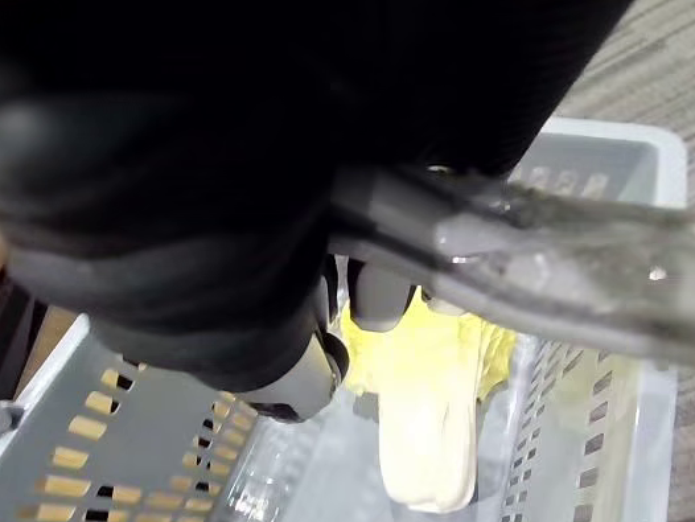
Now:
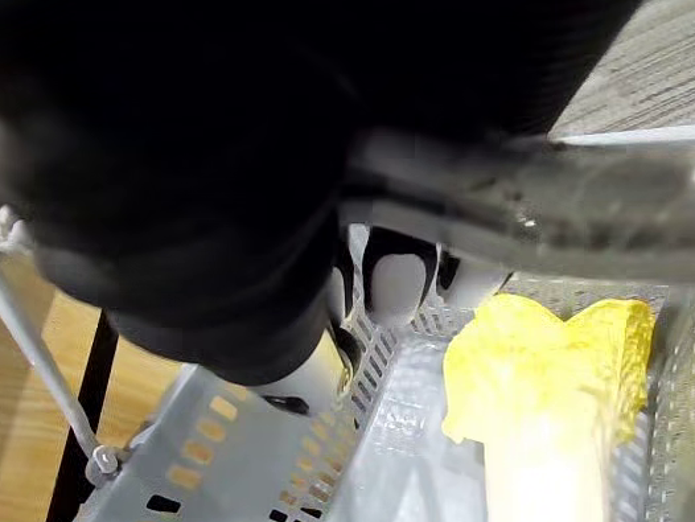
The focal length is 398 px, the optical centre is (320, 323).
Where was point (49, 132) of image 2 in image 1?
on the gripper
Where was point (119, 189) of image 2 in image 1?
on the gripper
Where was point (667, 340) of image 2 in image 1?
hidden
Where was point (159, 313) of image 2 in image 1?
on the gripper
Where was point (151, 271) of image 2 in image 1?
on the gripper
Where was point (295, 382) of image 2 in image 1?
on the gripper
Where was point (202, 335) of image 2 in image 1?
on the gripper
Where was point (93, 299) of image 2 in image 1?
on the gripper
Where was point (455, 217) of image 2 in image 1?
on the gripper
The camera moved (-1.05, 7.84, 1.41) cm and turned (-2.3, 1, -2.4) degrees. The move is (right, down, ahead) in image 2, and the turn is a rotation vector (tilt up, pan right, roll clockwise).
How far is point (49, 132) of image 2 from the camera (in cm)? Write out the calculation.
Match in image 1: it moves with the camera, so can't triangulate
Depth ≈ 4.2 cm
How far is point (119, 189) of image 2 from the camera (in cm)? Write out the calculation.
Match in image 1: it moves with the camera, so can't triangulate
Depth ≈ 4.7 cm
